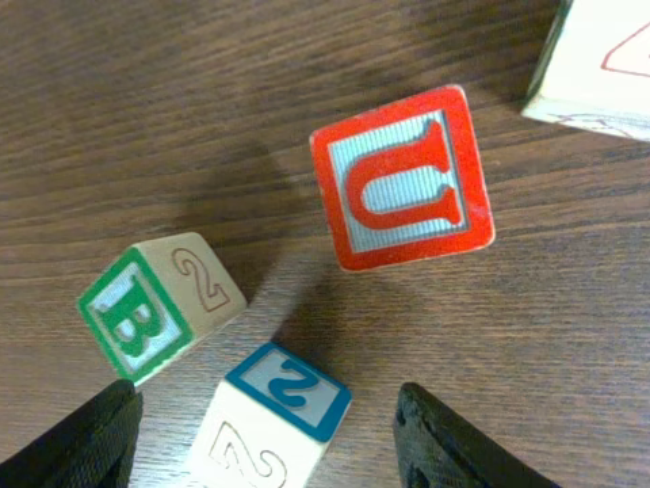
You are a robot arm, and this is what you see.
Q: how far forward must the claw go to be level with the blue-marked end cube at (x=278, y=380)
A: 19 millimeters
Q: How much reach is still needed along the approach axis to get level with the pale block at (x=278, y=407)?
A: 9 millimeters
